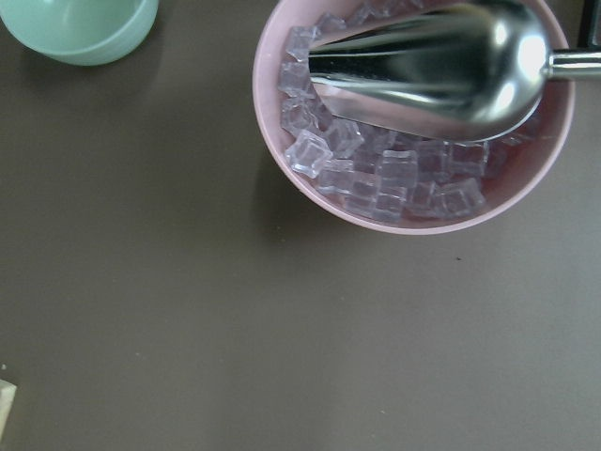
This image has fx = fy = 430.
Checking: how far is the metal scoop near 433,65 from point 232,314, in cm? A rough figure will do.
24 cm
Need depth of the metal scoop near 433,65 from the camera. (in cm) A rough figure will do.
26 cm
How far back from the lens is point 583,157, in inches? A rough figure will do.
14 in
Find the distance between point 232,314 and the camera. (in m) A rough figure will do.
0.35 m
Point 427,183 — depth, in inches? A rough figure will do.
12 in
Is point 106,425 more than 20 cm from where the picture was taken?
yes
